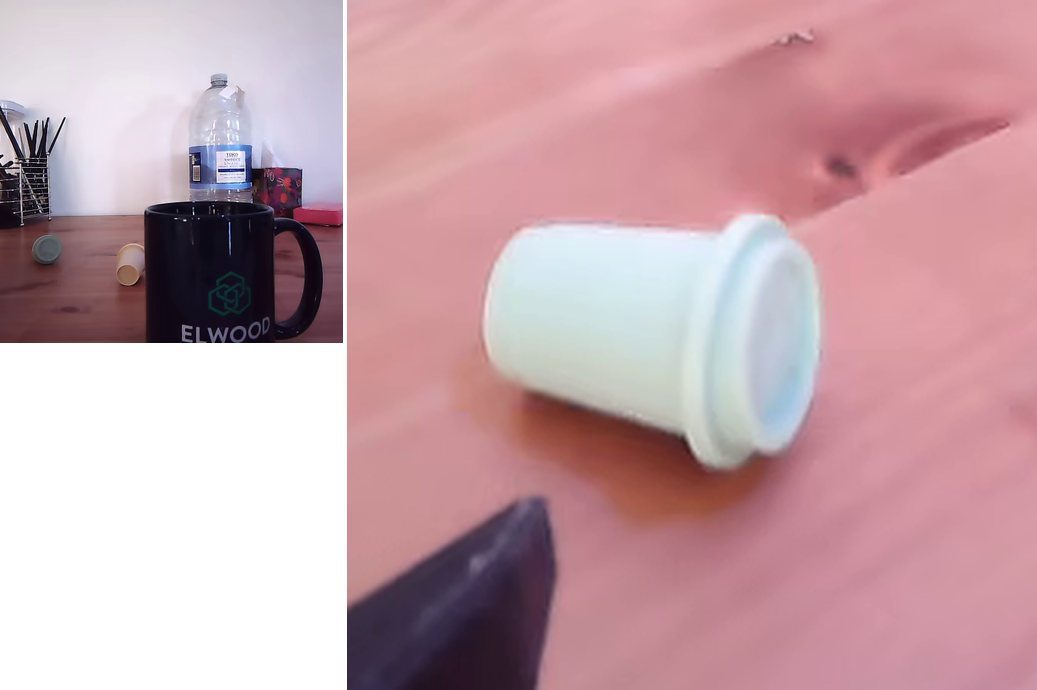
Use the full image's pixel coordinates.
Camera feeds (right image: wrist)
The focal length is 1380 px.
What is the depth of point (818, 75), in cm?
27.9
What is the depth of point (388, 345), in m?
0.221
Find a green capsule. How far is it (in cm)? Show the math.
Position in the image: (664, 335)
Endpoints: (486, 341), (820, 341)
Size in the image = 820 − 486 = 334 px
Real size ≈ 5.0 cm
Distance = focal length × real size ÷ size in the image = 1380 × 5.0 ÷ 334 = 20.7 cm
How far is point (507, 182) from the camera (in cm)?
24.9
